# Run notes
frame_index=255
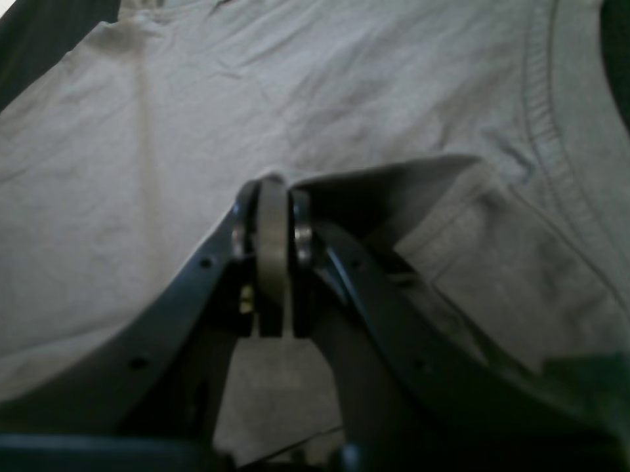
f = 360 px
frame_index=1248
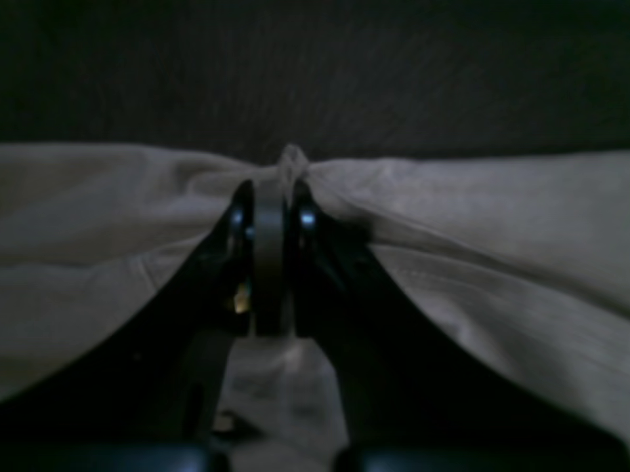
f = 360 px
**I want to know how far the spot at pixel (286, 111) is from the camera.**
12.8 cm

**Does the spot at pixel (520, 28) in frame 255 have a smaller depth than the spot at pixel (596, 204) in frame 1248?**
No

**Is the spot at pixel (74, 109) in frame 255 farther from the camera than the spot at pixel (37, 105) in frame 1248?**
Yes

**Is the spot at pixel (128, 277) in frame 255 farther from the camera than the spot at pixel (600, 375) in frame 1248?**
Yes

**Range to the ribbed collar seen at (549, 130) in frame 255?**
15.8 cm

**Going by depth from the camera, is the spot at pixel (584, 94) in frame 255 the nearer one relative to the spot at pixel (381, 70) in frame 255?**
Yes

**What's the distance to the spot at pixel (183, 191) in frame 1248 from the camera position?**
13.0 cm

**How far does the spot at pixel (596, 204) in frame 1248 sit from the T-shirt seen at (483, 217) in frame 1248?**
3.8 cm

